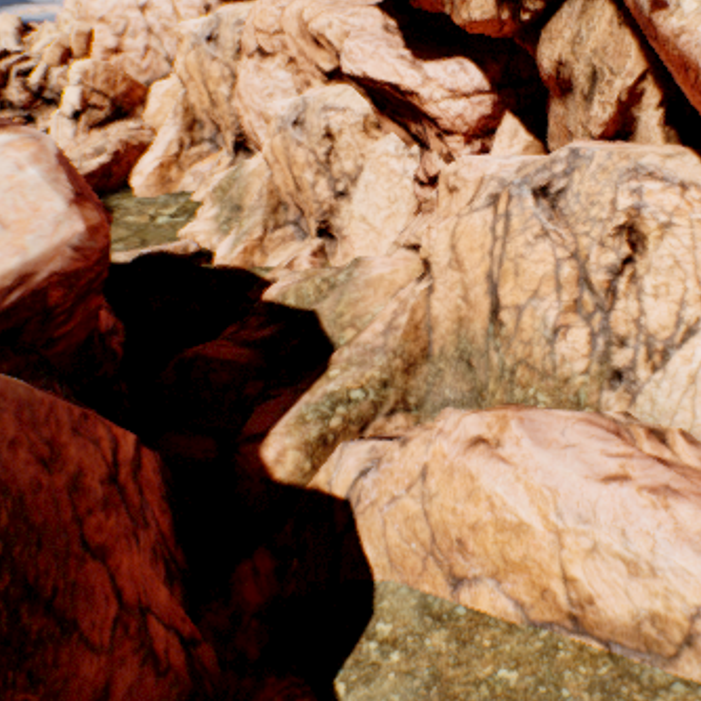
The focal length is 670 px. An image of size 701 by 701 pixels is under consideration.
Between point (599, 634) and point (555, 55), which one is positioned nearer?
point (599, 634)

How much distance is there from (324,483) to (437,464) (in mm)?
2951

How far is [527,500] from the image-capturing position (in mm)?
10965

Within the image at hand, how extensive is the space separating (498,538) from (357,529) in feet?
10.4

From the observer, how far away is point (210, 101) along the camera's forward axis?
35.5 m

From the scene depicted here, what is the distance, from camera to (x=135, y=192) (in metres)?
36.9

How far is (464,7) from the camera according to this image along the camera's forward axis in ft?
52.6

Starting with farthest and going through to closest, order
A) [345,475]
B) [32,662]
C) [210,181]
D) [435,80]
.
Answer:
1. [210,181]
2. [435,80]
3. [345,475]
4. [32,662]

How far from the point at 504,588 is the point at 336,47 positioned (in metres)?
20.2

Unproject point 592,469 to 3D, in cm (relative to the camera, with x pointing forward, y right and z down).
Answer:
(1119, 409, 194)

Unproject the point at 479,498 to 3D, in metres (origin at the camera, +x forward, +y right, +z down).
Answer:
(11.52, 2.22, 2.38)

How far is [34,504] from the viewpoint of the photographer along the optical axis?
870 centimetres

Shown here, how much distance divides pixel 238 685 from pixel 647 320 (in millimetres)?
9530

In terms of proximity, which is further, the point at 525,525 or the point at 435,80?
the point at 435,80

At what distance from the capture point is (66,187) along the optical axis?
12.7m

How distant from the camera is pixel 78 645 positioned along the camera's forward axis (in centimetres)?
897

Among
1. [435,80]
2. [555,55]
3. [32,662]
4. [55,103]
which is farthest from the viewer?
[55,103]

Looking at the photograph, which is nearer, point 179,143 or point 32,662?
point 32,662

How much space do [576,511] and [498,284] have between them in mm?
5909

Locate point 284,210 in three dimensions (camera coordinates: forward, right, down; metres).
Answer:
(29.46, -2.73, -6.20)

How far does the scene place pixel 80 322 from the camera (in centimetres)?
1338

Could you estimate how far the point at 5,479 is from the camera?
837 centimetres

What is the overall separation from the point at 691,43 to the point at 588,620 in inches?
356
